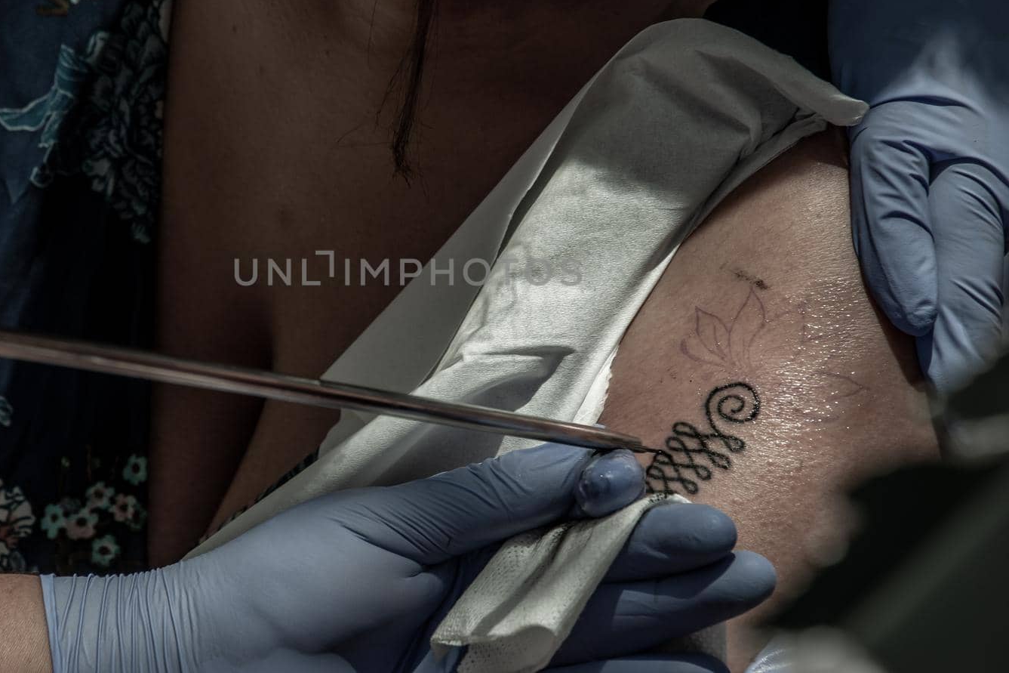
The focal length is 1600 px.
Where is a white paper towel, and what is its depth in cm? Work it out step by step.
Position in the image: (592, 232)
Endpoints: (197, 551), (752, 43)
Size in the image = √((752 - 197)² + (551 - 43)²) = 752 px
Physical size ≈ 20.0 cm
Depth = focal length · physical size / size in the image = 1600 · 20.0 / 752 = 42.6 cm
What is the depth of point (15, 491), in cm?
51.7
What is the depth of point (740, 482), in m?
0.39
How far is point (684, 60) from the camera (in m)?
0.42
